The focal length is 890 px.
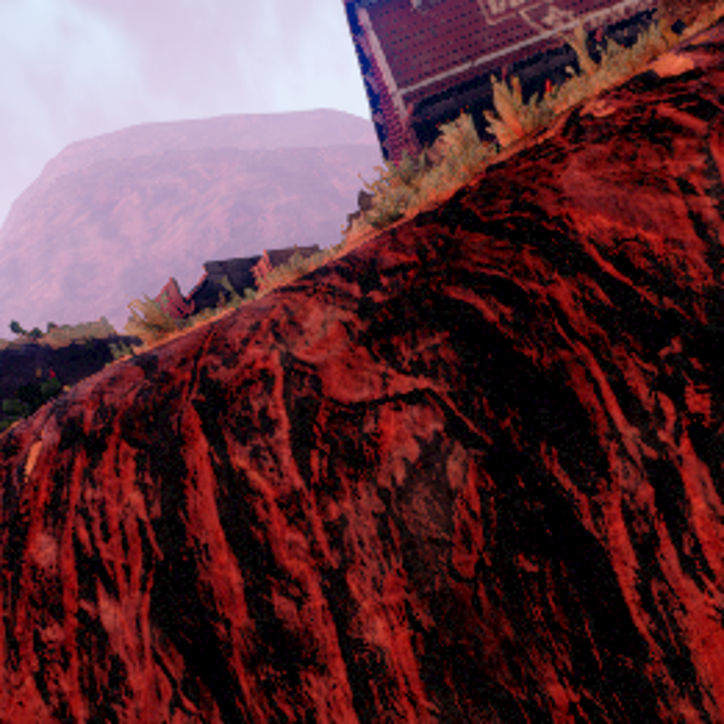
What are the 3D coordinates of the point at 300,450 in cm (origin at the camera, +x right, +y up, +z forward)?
(-22, -34, 346)

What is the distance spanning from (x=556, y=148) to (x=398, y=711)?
115 inches

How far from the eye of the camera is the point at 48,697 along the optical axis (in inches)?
143

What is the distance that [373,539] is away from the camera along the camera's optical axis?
310 centimetres

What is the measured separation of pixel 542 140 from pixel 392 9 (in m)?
17.9

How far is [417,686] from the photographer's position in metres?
2.81

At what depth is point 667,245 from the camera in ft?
10.9

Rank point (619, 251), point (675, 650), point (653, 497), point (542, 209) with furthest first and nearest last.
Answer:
point (542, 209) → point (619, 251) → point (653, 497) → point (675, 650)

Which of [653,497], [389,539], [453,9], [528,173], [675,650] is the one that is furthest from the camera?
[453,9]

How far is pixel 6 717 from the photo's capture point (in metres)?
3.70

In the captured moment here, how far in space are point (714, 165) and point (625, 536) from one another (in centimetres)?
162

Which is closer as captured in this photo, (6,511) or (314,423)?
(314,423)

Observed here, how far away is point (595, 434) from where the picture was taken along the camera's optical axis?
120 inches

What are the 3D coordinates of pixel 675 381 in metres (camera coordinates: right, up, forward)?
(1.08, -0.06, 3.00)

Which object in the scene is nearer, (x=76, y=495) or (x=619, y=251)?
(x=619, y=251)

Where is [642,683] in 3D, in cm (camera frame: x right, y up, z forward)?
(88, -100, 258)

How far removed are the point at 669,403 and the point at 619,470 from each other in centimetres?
29

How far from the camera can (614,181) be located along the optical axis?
12.4ft

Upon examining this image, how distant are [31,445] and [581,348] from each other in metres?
2.84

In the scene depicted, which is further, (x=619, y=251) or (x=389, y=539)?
(x=619, y=251)

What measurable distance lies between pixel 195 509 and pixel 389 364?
947 mm

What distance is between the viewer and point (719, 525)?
2681 millimetres

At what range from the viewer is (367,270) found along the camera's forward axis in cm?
416
